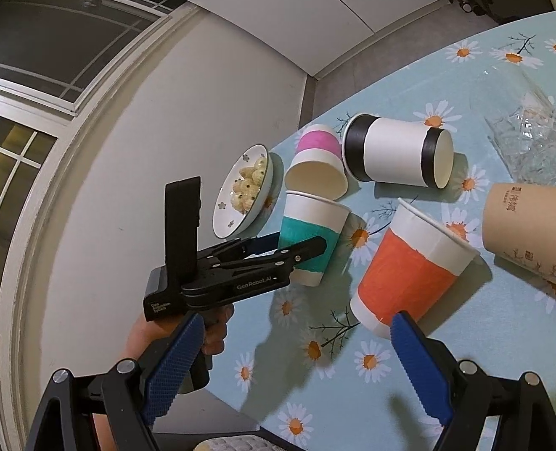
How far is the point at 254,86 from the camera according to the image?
115.4cm

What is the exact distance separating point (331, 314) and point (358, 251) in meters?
0.074

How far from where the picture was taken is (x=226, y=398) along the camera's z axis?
364mm

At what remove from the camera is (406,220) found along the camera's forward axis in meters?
0.151

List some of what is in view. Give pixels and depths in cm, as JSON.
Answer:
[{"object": "orange-banded cup", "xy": [411, 274], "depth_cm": 14.8}]

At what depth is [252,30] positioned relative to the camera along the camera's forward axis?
46.30 inches

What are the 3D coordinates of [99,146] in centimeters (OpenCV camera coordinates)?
(-57.6, -26.5, 66.1)

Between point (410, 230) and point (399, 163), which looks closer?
point (410, 230)

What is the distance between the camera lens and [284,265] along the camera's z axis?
20.4 centimetres

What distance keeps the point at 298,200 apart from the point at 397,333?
7.08 inches

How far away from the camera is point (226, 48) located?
110.4 cm

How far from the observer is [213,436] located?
58.3 centimetres

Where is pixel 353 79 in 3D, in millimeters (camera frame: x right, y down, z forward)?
(378, -782, 1163)

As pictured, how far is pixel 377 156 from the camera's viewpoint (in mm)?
213

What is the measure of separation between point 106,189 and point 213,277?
0.678 meters

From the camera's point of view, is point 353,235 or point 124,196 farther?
point 124,196

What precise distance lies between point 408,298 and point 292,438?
0.748ft

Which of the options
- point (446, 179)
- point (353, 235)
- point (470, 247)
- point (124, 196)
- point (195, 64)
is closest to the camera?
point (470, 247)
